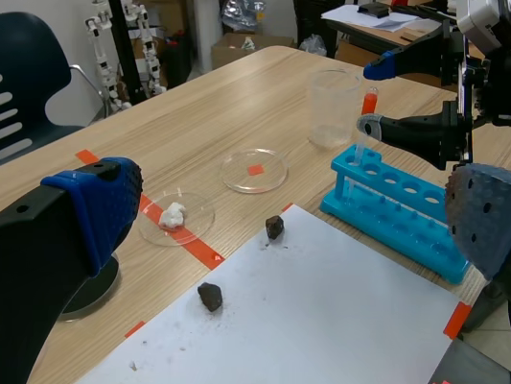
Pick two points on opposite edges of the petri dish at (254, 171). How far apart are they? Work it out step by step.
Physical size ~ 9.1 cm
Edge pixels: (220, 171), (287, 171)
Size in the image = 287 - 220 = 67 px
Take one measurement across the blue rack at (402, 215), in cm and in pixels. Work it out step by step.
Physical size ~ 7.8 cm
Edge pixels: (384, 243), (420, 178)
Size in the image = sqrt((420 - 384)**2 + (243 - 178)**2) = 74 px
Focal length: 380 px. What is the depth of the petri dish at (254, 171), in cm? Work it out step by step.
Depth = focal length * physical size / size in the image = 380 * 9.1 / 67 = 51.6 cm
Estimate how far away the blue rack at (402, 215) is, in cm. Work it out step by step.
Depth = focal length * physical size / size in the image = 380 * 7.8 / 74 = 40.1 cm
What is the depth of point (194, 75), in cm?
252.1
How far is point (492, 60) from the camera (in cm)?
28.9
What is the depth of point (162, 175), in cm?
51.9
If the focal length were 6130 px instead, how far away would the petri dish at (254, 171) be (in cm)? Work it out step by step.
Depth = focal length * physical size / size in the image = 6130 * 9.1 / 67 = 832.6 cm
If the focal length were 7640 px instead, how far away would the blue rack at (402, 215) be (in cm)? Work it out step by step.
Depth = focal length * physical size / size in the image = 7640 * 7.8 / 74 = 805.3 cm
